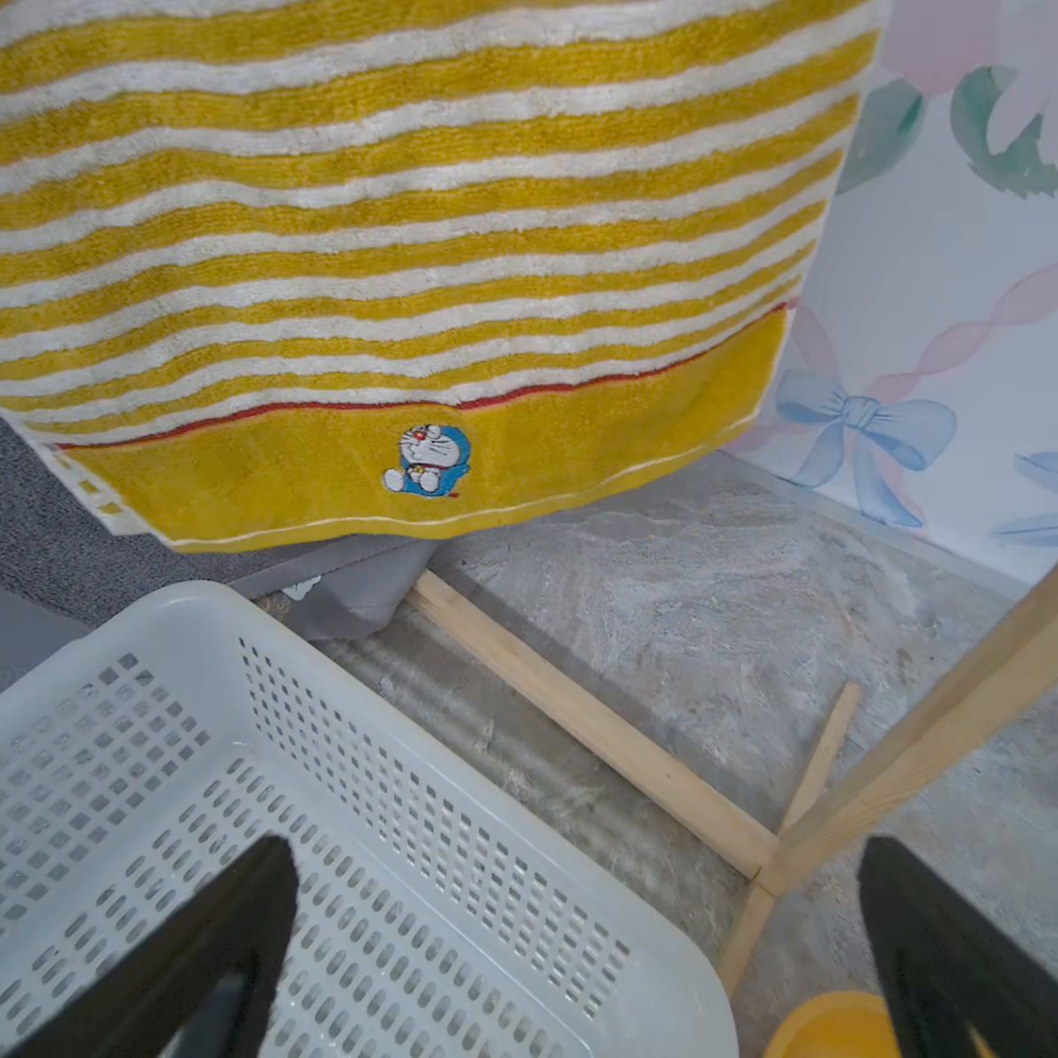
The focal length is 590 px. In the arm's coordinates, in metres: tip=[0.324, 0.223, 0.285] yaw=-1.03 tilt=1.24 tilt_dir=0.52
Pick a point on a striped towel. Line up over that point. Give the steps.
Striped towel: pixel (337, 266)
Spot straight below the gripper: (554, 1057)
Error right in the picture ≈ -0.094 m
Error up in the picture ≈ 0.186 m
Picture right, in the arm's axes = (cos(yaw), sin(yaw)) = (cos(-1.03), sin(-1.03)) = (0.515, -0.857)
Picture up, in the arm's axes = (-sin(yaw), cos(yaw)) = (0.857, 0.515)
Move = error right * picture right + error up * picture up = -0.094 * (0.515, -0.857) + 0.186 * (0.857, 0.515) = (0.111, 0.176) m
Goal = tip + move = (0.324, 0.223) + (0.111, 0.176) = (0.435, 0.399) m
Distance to move = sqrt(0.111^2 + 0.176^2) = 0.208 m
Lined up already (within 0.02 m)? 0.208 >= 0.02, so no
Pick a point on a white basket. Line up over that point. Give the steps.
White basket: pixel (190, 736)
Spot straight below the gripper: (554, 1057)
Error right in the picture ≈ -0.220 m
Error up in the picture ≈ 0.131 m
Picture right, in the arm's axes = (cos(yaw), sin(yaw)) = (cos(-1.03), sin(-1.03)) = (0.515, -0.857)
Picture up, in the arm's axes = (-sin(yaw), cos(yaw)) = (0.857, 0.515)
Move = error right * picture right + error up * picture up = -0.220 * (0.515, -0.857) + 0.131 * (0.857, 0.515) = (-0.001, 0.256) m
Goal = tip + move = (0.324, 0.223) + (-0.001, 0.256) = (0.323, 0.479) m
Distance to move = sqrt((-0.001)^2 + 0.256^2) = 0.256 m
Lined up already (within 0.02 m)? 0.256 >= 0.02, so no
